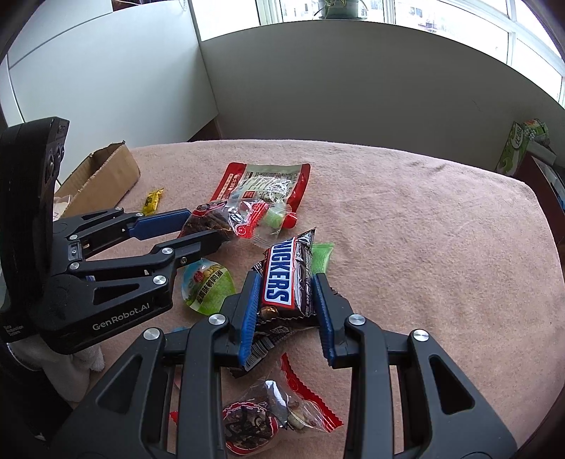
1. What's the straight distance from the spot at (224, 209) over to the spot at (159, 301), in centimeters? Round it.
About 9 centimeters.
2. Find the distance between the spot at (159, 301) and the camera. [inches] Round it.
4 inches, roughly.
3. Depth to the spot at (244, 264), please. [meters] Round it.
Around 0.17 meters.
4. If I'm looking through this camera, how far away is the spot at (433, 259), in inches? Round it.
About 6 inches.
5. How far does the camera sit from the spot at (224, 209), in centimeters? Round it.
The camera is 16 centimeters from the spot at (224, 209).
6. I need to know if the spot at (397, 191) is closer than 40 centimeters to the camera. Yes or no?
yes
